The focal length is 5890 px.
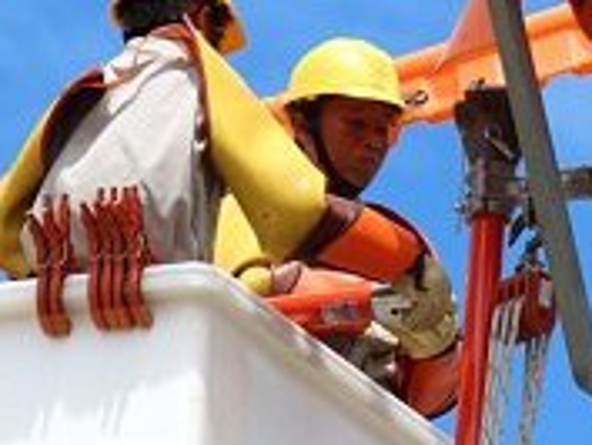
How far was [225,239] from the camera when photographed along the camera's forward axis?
1935 cm

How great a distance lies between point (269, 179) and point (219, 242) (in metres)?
0.97

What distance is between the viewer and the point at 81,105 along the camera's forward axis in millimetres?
18403

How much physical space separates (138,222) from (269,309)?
49 centimetres

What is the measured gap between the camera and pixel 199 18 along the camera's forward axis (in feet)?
61.7

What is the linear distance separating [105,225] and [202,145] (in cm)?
64

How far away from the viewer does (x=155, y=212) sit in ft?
59.5

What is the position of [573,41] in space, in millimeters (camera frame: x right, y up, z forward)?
(1052, 685, 22299)

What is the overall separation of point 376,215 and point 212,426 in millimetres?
1509

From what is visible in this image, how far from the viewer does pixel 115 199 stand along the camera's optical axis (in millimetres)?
17887

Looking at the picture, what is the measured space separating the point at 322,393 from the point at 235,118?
897 mm

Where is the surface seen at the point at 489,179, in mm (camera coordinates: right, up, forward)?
(635, 142, 19255)

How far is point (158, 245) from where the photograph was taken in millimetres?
18103

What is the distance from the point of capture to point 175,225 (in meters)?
18.2

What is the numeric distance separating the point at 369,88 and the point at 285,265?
0.97 m

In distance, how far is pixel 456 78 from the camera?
73.4ft

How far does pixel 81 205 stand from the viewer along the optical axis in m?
17.9

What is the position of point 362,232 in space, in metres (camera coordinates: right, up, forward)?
(0.21, -0.03, 18.75)
